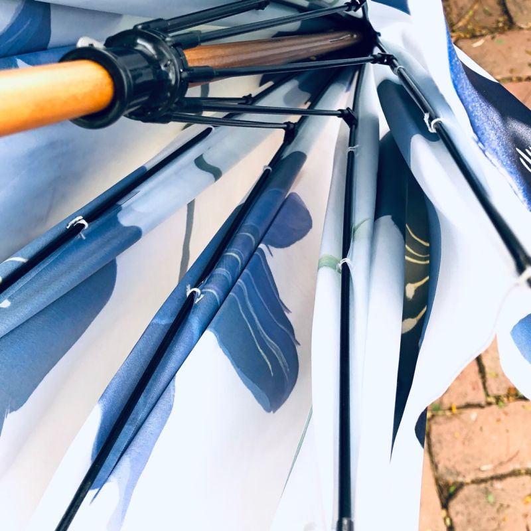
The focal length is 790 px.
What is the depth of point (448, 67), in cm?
47.3
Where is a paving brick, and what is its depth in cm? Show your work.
Position in the image: (495, 372)
Endpoints: (488, 347), (501, 394)
Span in pixels = sqrt((501 - 488)^2 + (394 - 347)^2) = 49 px
Actual span: about 5.8 cm
Depth = focal length * actual span / span in pixels = 790 * 5.8 / 49 = 93.5 cm
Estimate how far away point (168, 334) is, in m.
0.471
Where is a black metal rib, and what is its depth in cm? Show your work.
Position in the image: (168, 339)
Endpoints: (59, 528), (324, 83)
Span in pixels = sqrt((324 - 59)^2 + (528 - 83)^2) = 518 px
Actual span: about 30.0 cm
Depth = focal length * actual span / span in pixels = 790 * 30.0 / 518 = 45.8 cm
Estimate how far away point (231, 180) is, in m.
0.597
